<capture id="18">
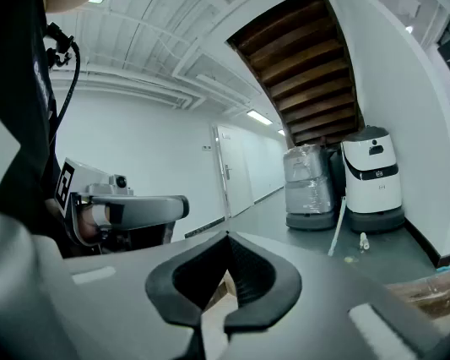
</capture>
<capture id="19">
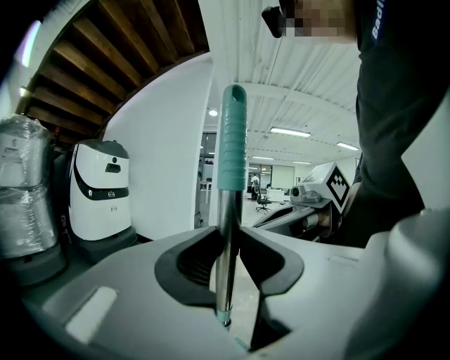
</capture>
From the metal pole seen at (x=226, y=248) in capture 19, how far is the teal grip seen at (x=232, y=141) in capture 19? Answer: Roughly 0.10 m
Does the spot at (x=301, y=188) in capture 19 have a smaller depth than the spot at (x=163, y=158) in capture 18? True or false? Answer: True
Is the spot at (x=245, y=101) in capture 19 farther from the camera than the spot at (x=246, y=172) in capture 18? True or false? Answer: False
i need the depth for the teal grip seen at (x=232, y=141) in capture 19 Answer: Roughly 0.08 m
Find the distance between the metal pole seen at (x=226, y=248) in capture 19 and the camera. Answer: Roughly 0.09 m
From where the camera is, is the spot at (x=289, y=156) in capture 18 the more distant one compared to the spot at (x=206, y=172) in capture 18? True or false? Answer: False
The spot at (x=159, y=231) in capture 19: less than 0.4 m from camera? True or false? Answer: False
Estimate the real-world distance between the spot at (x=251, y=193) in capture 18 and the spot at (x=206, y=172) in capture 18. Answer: Roughly 1.44 m
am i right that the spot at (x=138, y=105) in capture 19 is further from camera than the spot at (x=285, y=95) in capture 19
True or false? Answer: False
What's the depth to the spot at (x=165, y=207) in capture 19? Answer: Roughly 0.93 m
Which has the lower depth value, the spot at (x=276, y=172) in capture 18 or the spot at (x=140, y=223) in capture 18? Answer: The spot at (x=140, y=223) in capture 18
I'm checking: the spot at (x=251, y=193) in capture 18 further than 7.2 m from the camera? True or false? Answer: False
